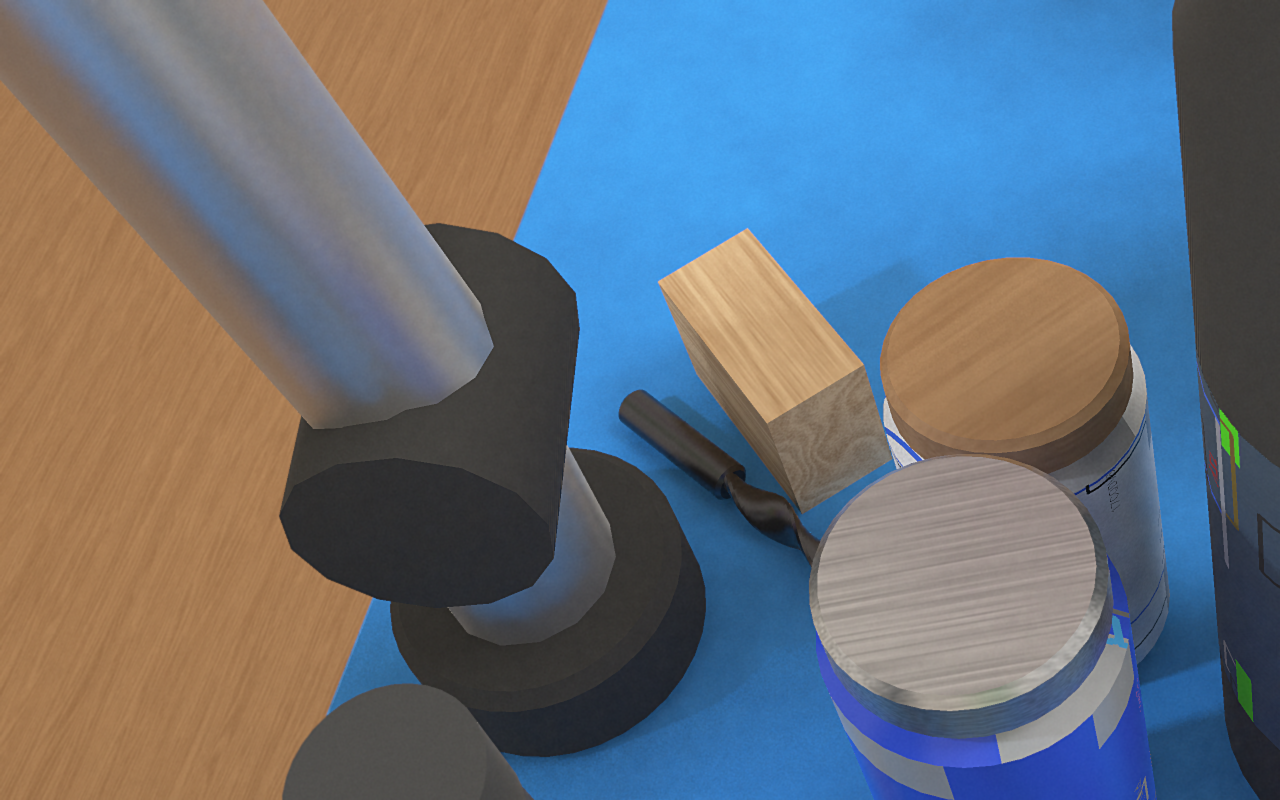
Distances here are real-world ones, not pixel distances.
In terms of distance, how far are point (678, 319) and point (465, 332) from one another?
0.14 meters

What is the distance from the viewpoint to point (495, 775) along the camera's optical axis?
0.826 feet

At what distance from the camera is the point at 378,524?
0.43 metres

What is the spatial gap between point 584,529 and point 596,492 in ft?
0.12

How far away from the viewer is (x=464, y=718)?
254mm

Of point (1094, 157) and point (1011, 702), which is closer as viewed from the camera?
point (1011, 702)

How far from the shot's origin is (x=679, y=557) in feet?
1.66

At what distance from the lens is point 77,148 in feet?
1.17

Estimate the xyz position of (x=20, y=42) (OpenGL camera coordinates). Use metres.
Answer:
(-0.112, 0.065, -0.333)

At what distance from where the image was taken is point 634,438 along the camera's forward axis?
22.67 inches

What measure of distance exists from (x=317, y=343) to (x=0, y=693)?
4.795ft

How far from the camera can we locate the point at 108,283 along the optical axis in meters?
2.04

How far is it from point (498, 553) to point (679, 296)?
5.12 inches

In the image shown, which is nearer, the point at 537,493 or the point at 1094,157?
the point at 537,493

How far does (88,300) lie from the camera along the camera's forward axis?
80.04 inches

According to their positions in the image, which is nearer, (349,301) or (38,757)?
(349,301)

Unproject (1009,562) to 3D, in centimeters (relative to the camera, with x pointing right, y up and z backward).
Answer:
(6.8, -3.0, -34.1)
